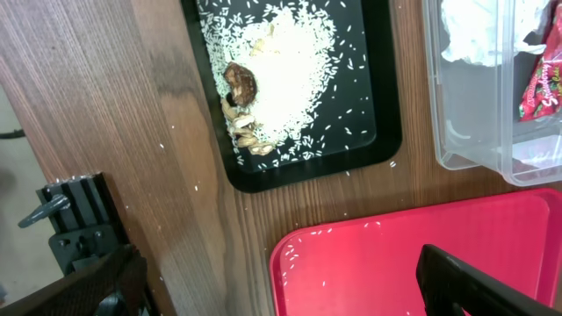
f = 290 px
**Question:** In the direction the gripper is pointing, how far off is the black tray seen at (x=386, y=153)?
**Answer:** Around 22.8 centimetres to go.

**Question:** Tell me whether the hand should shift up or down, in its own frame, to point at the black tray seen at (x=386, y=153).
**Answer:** Go down.

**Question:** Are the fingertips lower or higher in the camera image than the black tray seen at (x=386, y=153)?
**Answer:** In the camera image, the fingertips appear lower than the black tray seen at (x=386, y=153).

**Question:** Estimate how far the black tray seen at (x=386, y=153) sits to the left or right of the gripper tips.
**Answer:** 12.2 centimetres right or so.

